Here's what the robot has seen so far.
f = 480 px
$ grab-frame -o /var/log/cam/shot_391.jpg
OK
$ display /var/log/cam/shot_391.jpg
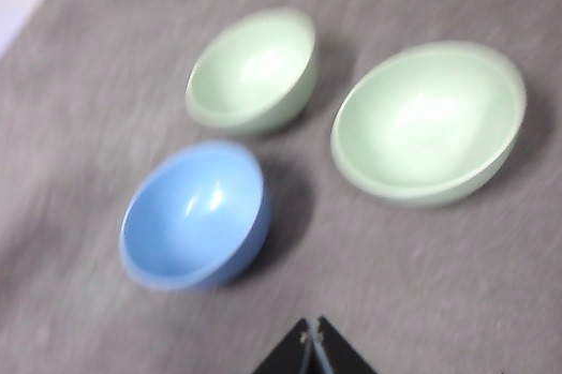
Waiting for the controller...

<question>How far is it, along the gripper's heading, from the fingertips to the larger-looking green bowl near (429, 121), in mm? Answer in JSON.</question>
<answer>{"value_mm": 299}</answer>
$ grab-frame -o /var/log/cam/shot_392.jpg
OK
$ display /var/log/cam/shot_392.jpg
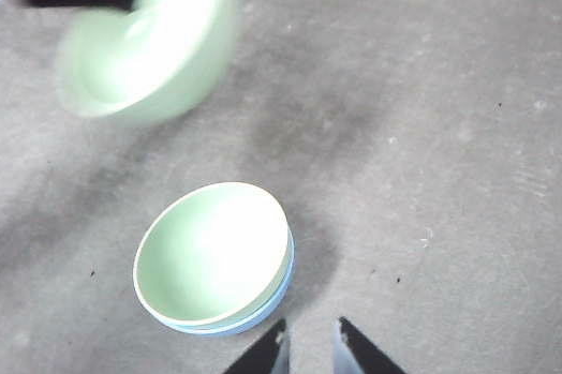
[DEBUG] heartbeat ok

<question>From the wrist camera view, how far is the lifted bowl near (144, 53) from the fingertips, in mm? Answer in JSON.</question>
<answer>{"value_mm": 376}</answer>
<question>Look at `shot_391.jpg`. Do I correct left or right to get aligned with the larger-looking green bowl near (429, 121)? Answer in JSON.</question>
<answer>{"value": "right"}</answer>
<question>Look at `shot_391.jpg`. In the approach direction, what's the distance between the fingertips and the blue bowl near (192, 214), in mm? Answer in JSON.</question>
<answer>{"value_mm": 324}</answer>
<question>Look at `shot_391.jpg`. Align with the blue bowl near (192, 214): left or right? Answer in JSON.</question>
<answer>{"value": "left"}</answer>
